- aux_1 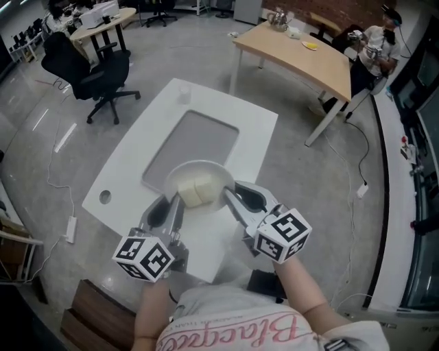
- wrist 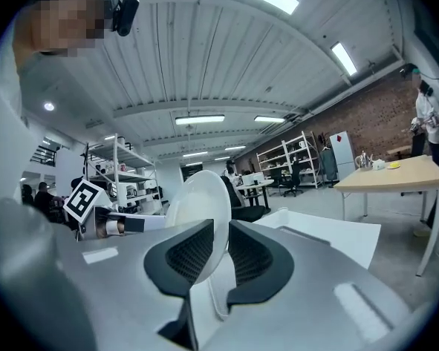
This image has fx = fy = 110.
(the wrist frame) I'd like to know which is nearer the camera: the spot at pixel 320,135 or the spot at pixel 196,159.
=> the spot at pixel 320,135
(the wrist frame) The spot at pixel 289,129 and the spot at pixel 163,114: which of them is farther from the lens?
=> the spot at pixel 289,129
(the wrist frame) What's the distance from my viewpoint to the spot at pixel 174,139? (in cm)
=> 355 centimetres
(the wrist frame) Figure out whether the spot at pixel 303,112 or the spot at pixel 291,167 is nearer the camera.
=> the spot at pixel 303,112
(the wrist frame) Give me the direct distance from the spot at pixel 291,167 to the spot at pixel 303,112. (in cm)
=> 200 centimetres
